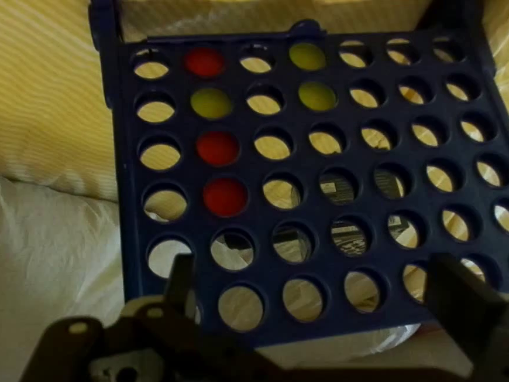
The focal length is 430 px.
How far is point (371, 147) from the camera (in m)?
0.260
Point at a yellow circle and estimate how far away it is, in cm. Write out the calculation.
Position in the image: (211, 103)
Opposite edges: (191, 103), (231, 103)
Size in the image = 231 - 191 = 40 px
Actual size ≈ 2.5 cm
Distance from the camera = focal length × actual size / size in the image = 430 × 2.5 / 40 = 26.9 cm
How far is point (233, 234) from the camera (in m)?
0.242
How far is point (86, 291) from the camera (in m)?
0.506
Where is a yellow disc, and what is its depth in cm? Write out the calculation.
Position in the image: (317, 97)
Opposite edges: (299, 89), (335, 104)
Size in the image = √((335 - 299)² + (104 - 89)²) = 39 px
Actual size ≈ 2.5 cm
Distance from the camera = focal length × actual size / size in the image = 430 × 2.5 / 39 = 27.6 cm
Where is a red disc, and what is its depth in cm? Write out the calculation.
Position in the image: (224, 192)
Opposite edges: (203, 197), (247, 197)
Size in the image = 247 - 203 = 44 px
Actual size ≈ 2.5 cm
Distance from the camera = focal length × actual size / size in the image = 430 × 2.5 / 44 = 24.4 cm
